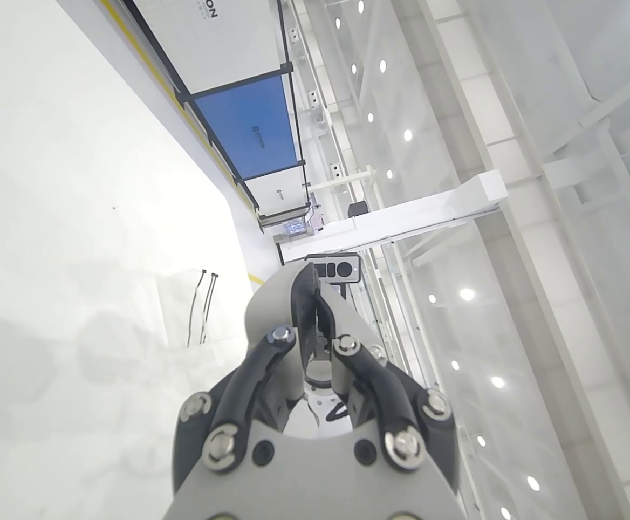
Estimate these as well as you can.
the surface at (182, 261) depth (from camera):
35 centimeters
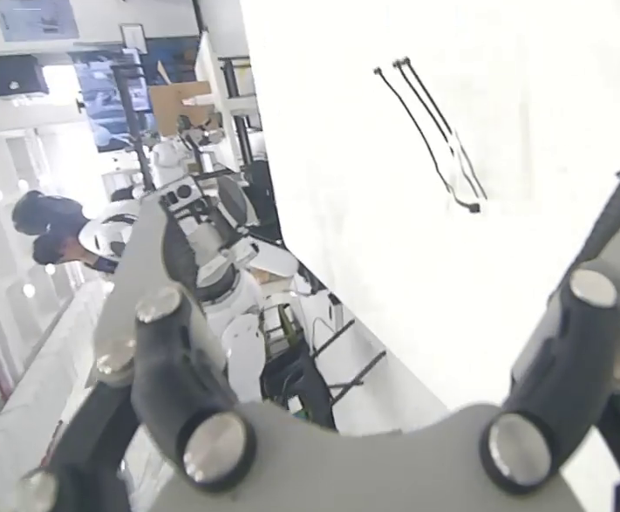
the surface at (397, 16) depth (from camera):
26 centimeters
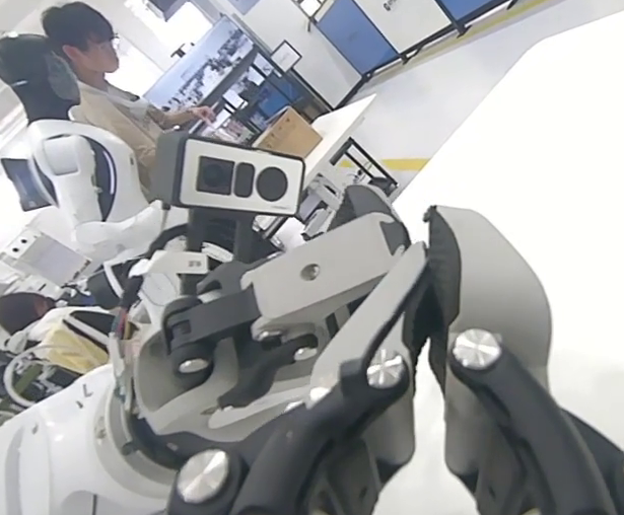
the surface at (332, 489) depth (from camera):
8 centimeters
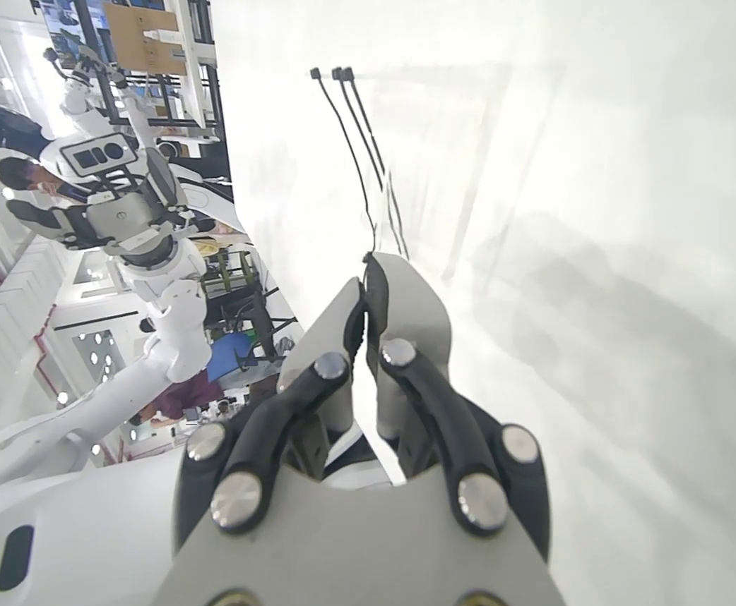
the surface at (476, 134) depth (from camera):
12 centimeters
